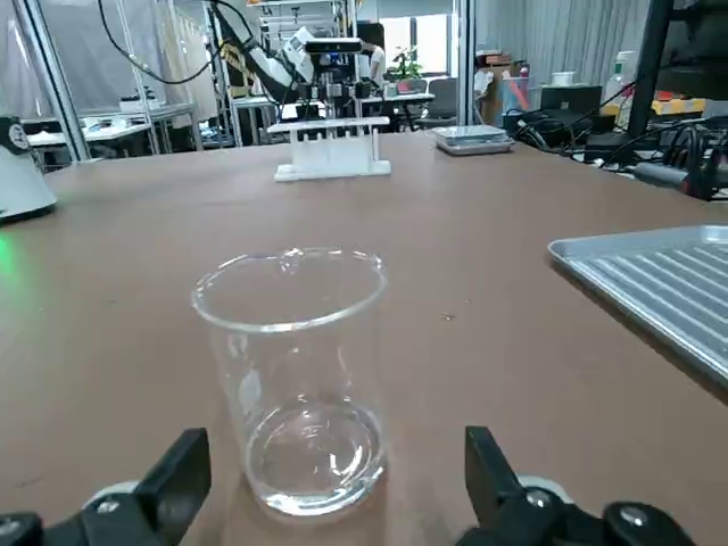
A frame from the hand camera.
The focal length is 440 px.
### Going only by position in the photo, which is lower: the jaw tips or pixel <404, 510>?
Pixel <404, 510>.

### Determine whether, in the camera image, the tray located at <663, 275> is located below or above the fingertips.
Above.

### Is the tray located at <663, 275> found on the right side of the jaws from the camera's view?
Yes.

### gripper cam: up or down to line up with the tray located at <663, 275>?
up

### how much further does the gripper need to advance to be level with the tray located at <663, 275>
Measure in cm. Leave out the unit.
22

